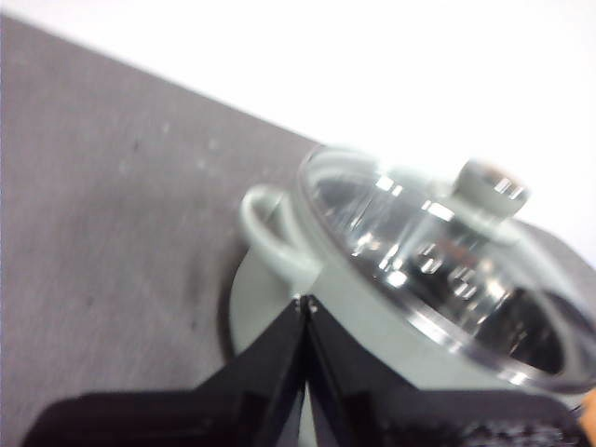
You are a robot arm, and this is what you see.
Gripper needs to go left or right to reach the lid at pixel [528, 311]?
Right, as far as I can tell.
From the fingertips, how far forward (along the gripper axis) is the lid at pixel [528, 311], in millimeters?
The lid at pixel [528, 311] is 172 millimeters ahead.
